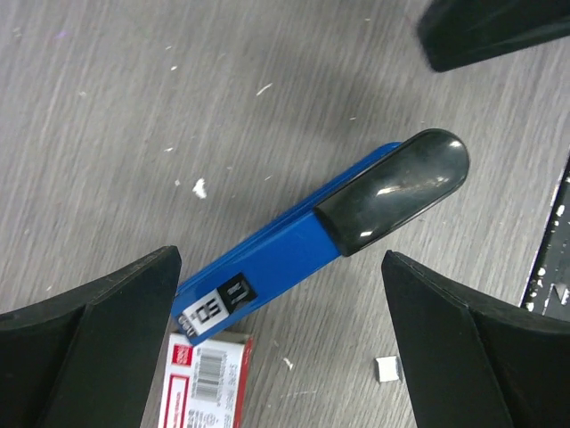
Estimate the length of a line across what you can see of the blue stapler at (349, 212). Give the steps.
Real size ≈ 14.0 cm
Edges: (177, 323), (460, 141)
Size in pixels = √((460 - 177)² + (323 - 141)²) = 336 px
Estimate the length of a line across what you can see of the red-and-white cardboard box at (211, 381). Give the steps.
Real size ≈ 4.1 cm
Edges: (165, 376), (245, 386)
Size in pixels = √((245 - 165)² + (386 - 376)²) = 81 px
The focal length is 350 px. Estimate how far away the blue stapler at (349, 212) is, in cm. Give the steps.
Depth = focal length · real size / size in pixels = 350 · 14.0 / 336 = 14.6 cm
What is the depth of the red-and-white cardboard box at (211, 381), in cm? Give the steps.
Depth = focal length · real size / size in pixels = 350 · 4.1 / 81 = 17.7 cm
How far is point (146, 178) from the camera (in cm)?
18.9
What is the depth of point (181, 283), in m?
0.189
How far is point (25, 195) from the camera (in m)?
0.187
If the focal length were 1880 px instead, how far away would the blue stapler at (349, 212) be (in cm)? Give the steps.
Depth = focal length · real size / size in pixels = 1880 · 14.0 / 336 = 78.3 cm
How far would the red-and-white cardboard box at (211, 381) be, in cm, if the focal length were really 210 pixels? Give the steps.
Depth = focal length · real size / size in pixels = 210 · 4.1 / 81 = 10.6 cm
